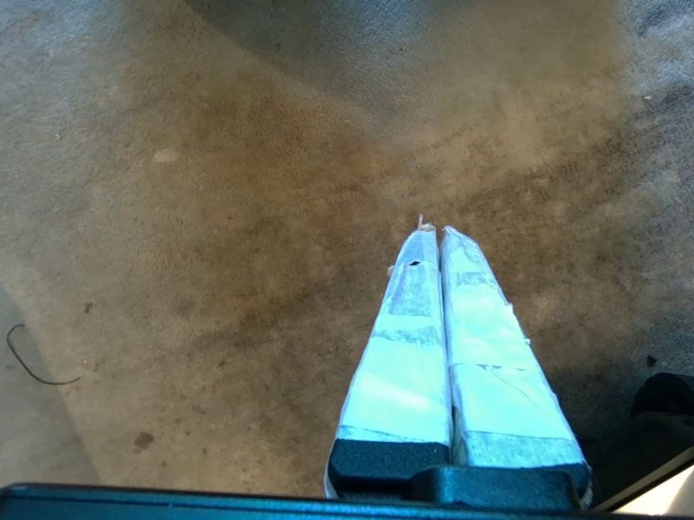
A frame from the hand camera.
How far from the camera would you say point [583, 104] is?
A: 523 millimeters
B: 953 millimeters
A
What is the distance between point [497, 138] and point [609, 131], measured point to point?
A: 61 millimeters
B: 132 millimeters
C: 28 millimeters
B
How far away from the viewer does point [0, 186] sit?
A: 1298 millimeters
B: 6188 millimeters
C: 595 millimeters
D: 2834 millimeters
C
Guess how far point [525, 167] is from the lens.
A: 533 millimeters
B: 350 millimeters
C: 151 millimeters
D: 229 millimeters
A
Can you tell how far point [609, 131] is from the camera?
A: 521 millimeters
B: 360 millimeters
A
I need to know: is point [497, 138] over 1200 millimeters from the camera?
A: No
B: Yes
A
